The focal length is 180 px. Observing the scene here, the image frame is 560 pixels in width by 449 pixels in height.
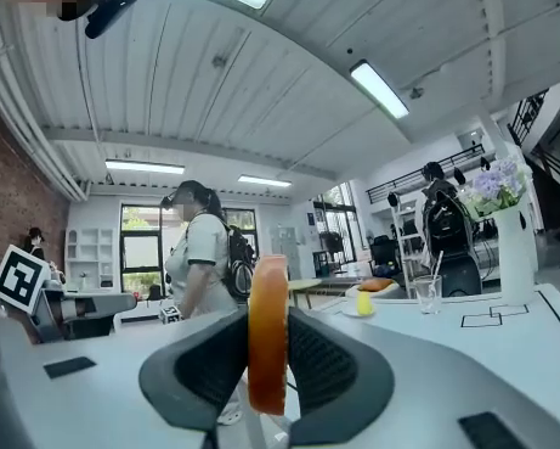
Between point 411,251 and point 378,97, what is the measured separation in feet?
9.012

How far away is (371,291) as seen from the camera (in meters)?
2.818

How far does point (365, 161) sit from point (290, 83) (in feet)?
9.016

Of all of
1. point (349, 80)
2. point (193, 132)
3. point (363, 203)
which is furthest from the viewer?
point (363, 203)

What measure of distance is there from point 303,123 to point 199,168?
2135 mm

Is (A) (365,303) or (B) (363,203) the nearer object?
(A) (365,303)

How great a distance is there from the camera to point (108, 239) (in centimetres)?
280.2

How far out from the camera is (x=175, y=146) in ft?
7.638

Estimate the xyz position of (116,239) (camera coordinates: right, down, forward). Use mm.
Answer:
(-3401, 332, 2982)

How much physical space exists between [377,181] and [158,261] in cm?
725.6

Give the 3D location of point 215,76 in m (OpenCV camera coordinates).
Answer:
(-0.664, -1.576, 1.536)

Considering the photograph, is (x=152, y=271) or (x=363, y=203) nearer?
(x=152, y=271)

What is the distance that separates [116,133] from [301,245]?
197.47 inches

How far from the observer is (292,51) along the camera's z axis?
123.7cm

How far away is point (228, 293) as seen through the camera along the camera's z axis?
0.904 metres

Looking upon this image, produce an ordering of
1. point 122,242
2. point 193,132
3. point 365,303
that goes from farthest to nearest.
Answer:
point 122,242 > point 193,132 > point 365,303

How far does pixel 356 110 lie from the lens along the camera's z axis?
2323 mm

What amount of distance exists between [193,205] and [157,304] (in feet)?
12.086

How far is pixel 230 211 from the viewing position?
497.5 cm

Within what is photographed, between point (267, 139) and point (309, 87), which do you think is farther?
point (267, 139)

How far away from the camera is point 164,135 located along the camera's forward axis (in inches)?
87.23

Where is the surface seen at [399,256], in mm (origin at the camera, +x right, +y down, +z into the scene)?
(2373, 636, 3304)

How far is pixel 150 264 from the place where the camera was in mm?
3605
